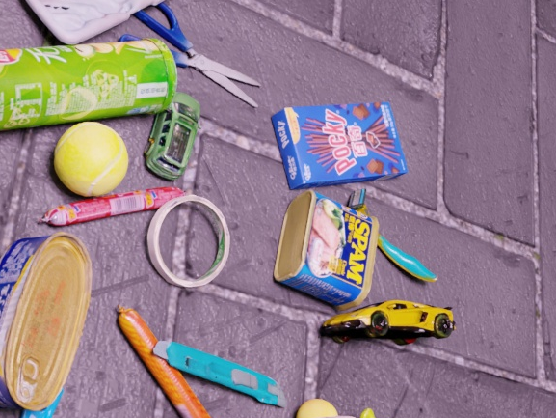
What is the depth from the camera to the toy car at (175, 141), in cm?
85.6
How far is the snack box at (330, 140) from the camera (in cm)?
96.8
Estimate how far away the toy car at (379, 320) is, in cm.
90.8
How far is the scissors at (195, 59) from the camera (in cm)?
90.6
